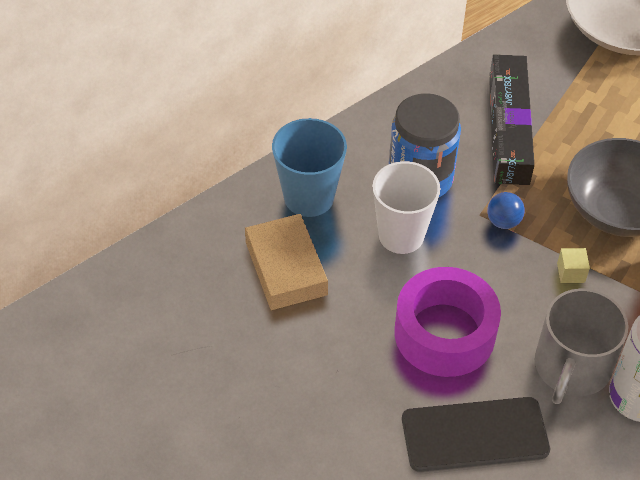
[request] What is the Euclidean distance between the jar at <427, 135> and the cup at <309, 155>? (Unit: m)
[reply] It's about 0.15 m.
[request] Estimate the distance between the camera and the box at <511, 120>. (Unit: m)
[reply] It's about 1.50 m away.
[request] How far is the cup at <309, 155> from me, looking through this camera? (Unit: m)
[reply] The cup at <309, 155> sits about 1.47 m away.
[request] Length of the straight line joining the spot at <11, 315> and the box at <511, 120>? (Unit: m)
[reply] Just about 0.63 m.
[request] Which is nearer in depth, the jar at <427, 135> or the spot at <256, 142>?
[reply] Going with the jar at <427, 135>.
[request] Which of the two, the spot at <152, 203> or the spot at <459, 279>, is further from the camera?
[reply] The spot at <152, 203>.
